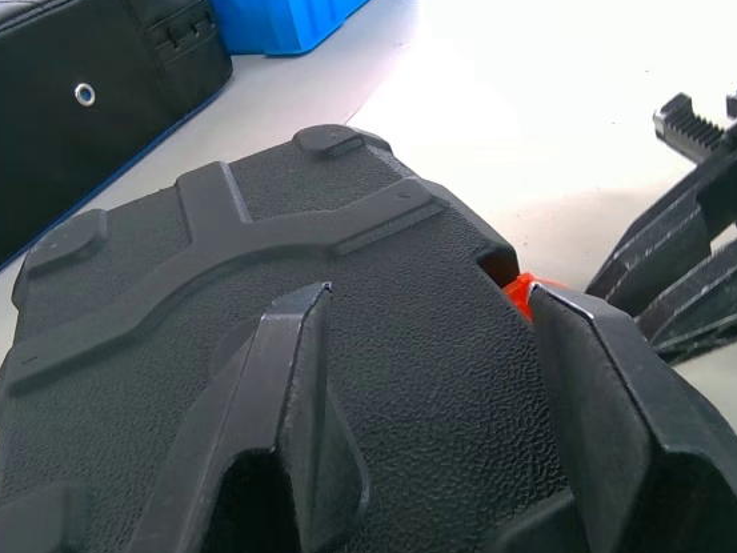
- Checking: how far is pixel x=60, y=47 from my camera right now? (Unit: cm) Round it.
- ~32 cm
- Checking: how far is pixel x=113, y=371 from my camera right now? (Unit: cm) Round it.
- ~15 cm
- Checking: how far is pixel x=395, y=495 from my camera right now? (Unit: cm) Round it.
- ~10 cm
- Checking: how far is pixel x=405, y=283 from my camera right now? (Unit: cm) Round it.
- ~14 cm
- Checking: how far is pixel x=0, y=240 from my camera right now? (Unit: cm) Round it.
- ~30 cm
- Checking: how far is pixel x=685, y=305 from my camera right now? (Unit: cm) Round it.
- ~12 cm
